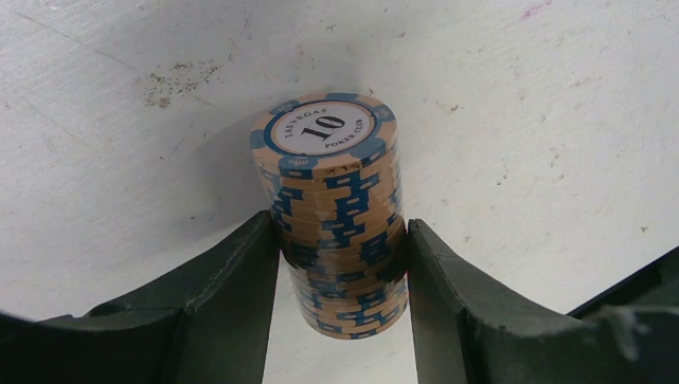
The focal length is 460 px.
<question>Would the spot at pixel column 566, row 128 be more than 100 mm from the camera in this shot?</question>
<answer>Yes.</answer>
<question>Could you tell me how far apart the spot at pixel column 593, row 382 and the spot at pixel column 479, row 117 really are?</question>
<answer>Taking depth into account, the spot at pixel column 593, row 382 and the spot at pixel column 479, row 117 are 142 mm apart.</answer>
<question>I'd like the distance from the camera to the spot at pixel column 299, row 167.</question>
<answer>The camera depth at the spot at pixel column 299, row 167 is 111 mm.</answer>
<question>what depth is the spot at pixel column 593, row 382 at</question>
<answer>The spot at pixel column 593, row 382 lies at roughly 35 mm from the camera.</answer>
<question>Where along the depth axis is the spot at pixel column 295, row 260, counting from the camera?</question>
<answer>In this image, the depth of the spot at pixel column 295, row 260 is roughly 136 mm.</answer>
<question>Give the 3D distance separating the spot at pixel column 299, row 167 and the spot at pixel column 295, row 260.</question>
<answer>distance from the spot at pixel column 299, row 167 to the spot at pixel column 295, row 260 is roughly 36 mm</answer>
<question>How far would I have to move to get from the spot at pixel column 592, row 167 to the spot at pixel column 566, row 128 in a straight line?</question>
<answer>The estimated distance from the spot at pixel column 566, row 128 to the spot at pixel column 592, row 167 is 34 mm.</answer>
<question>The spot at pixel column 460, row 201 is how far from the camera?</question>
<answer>The depth of the spot at pixel column 460, row 201 is 188 mm.</answer>
